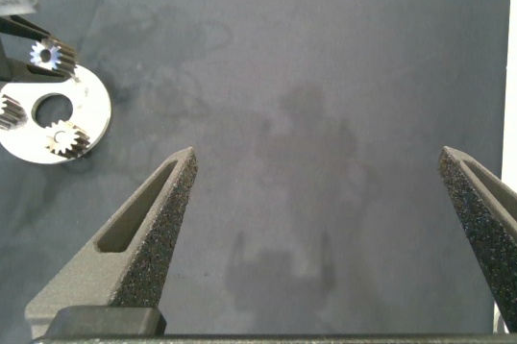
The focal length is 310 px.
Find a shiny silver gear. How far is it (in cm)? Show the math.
Pixel: (1, 113)
Edge pixels: (1, 94), (1, 128)
Span in pixels = 128 - 94 = 34 px
True span ≈ 4.0 cm
Distance from the camera = focal length × true span / span in pixels = 310 × 4.0 / 34 = 36.5 cm
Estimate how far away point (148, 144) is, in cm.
40.5
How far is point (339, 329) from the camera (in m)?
0.380
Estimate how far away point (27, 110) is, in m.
0.396
